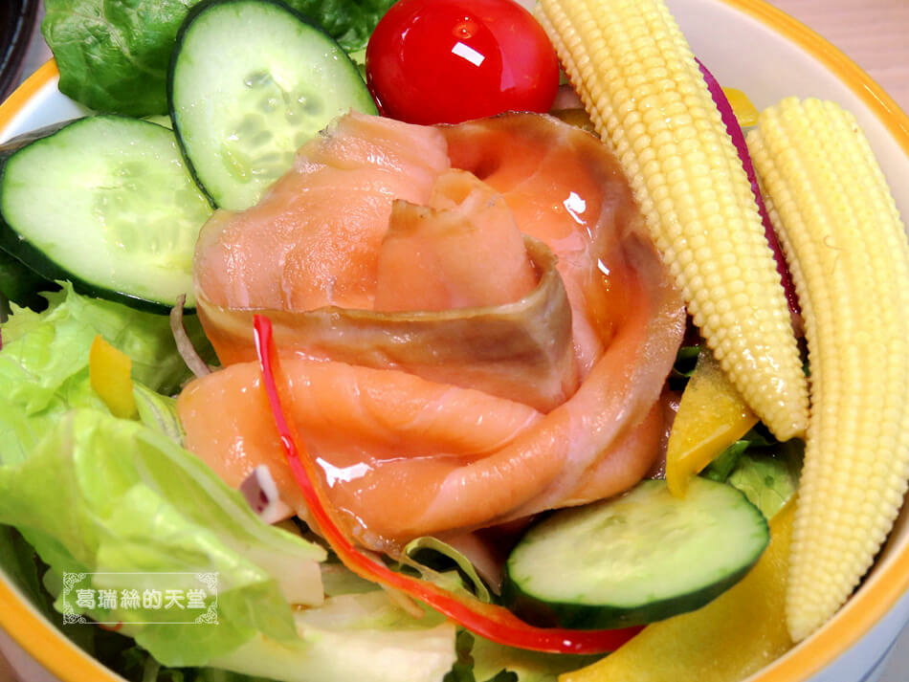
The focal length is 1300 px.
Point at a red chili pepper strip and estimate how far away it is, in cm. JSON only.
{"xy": [415, 587], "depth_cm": 18.7}
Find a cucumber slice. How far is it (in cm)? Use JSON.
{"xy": [634, 556], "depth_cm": 18.6}
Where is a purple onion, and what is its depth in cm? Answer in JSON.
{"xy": [753, 180], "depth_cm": 22.1}
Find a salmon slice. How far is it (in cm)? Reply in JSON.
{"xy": [441, 409], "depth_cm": 19.4}
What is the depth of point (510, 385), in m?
0.199
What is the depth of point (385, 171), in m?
0.223
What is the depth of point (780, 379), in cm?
19.8
